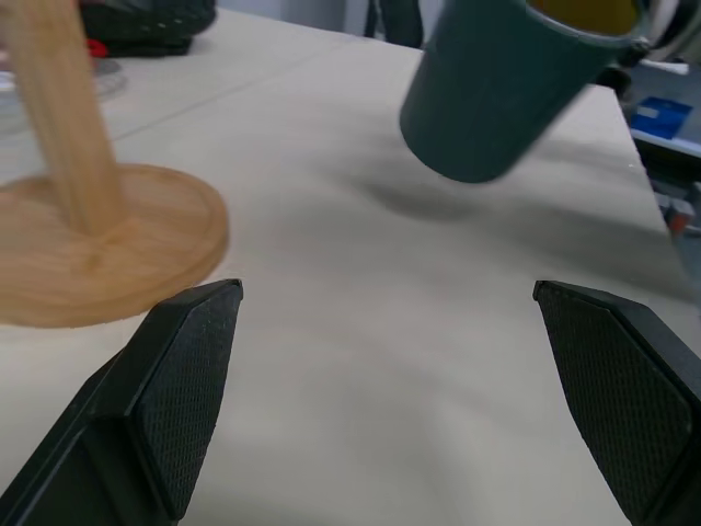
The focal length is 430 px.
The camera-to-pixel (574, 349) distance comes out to 8.5cm.
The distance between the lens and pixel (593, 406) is 7.8cm.
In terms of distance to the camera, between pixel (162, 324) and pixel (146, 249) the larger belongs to pixel (146, 249).
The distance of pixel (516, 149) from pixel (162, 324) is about 21.1cm.
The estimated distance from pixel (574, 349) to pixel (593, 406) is 1.1cm.
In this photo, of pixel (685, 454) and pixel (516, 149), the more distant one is pixel (516, 149).
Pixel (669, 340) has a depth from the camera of 6.8cm.
